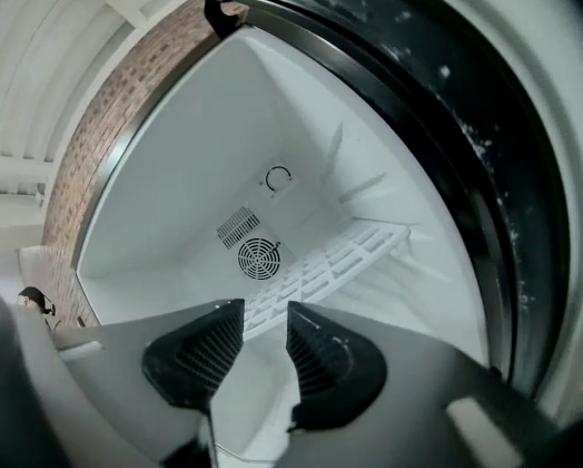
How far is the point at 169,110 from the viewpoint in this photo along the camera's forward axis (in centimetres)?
9.2

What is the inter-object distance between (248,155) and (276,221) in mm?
123

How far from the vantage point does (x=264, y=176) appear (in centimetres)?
28.8

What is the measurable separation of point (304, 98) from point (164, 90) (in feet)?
0.371

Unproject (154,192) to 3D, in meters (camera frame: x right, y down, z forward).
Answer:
(-0.155, -0.046, 0.150)

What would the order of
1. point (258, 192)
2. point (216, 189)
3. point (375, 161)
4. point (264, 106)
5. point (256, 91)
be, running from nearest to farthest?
point (375, 161)
point (256, 91)
point (264, 106)
point (216, 189)
point (258, 192)

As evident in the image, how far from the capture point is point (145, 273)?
242 millimetres

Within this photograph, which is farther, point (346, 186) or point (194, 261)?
point (194, 261)

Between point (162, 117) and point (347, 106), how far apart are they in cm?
13.7

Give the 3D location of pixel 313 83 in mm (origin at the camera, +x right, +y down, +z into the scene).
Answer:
(16, -89, 79)

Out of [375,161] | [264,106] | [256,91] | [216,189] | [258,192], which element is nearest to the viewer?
[375,161]

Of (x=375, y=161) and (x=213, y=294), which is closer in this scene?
(x=375, y=161)

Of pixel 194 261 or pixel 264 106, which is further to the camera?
pixel 194 261

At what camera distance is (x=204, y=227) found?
1.036 ft

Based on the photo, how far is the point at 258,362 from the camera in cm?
31.7

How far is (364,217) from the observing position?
0.705 feet

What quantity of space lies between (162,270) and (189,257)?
2.49 inches

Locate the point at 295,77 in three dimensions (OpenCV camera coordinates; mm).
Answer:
(6, -103, 86)

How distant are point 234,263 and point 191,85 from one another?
0.292 meters

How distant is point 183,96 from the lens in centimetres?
9.0

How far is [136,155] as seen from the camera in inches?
3.94

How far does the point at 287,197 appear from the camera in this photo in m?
0.291

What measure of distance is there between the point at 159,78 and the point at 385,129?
87.9cm
